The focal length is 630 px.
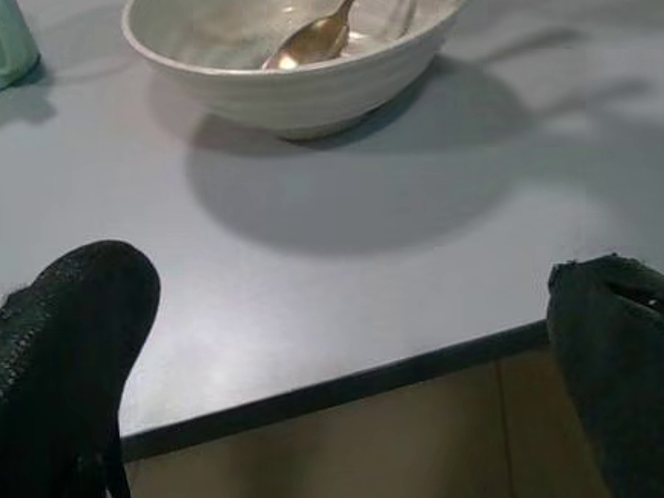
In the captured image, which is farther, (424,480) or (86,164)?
(424,480)

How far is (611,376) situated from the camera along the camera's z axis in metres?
0.084

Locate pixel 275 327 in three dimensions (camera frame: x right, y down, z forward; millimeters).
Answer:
(-21, 29, 234)

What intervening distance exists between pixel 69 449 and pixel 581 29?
0.357 meters

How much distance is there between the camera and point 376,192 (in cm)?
27.7

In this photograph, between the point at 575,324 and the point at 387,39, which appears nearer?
the point at 575,324

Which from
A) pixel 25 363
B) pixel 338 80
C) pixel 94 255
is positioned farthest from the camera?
pixel 338 80

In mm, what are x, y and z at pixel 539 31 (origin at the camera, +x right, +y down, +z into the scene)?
(116, -123, 353)

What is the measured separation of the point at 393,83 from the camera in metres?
0.257

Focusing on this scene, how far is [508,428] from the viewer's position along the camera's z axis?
88.5 centimetres

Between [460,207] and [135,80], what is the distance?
21.4 cm

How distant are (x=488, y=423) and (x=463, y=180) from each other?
691 mm

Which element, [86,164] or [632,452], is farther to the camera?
[86,164]

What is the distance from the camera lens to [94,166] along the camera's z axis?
31.1 centimetres

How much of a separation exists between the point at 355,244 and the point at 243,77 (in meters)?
0.080

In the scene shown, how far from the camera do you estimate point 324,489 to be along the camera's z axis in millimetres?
863

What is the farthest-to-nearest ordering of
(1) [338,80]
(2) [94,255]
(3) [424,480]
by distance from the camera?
(3) [424,480] > (1) [338,80] > (2) [94,255]

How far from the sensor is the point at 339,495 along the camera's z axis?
857mm

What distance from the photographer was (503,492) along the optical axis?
842 millimetres

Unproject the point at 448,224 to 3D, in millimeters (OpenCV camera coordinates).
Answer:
(48, -10, 260)

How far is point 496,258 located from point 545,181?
49 millimetres

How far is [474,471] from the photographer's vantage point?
85.8cm

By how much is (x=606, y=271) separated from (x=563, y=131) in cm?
22.2
